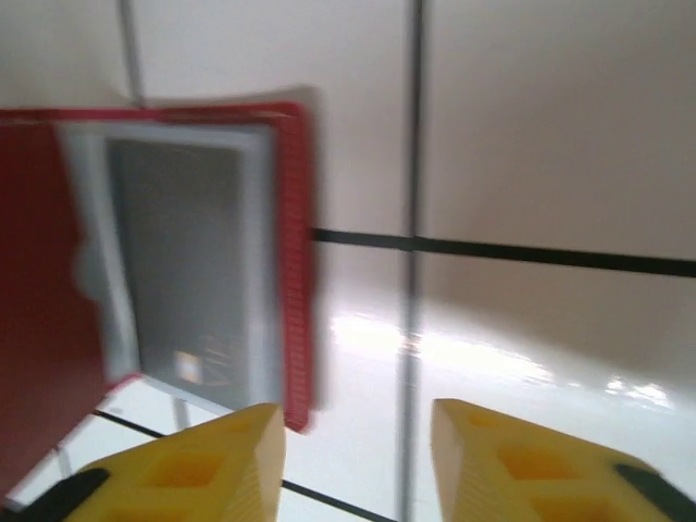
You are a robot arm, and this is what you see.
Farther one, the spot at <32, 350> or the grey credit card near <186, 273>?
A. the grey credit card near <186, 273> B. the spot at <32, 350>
A. the grey credit card near <186, 273>
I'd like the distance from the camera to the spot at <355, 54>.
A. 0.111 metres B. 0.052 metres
A. 0.111 metres
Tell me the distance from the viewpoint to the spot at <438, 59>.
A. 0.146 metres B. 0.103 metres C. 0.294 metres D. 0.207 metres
B. 0.103 metres
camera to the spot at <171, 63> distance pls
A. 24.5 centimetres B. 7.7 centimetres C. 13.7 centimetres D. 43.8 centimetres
C. 13.7 centimetres
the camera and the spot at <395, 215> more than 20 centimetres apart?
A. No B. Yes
A. No
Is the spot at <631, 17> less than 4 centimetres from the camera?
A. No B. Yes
A. No
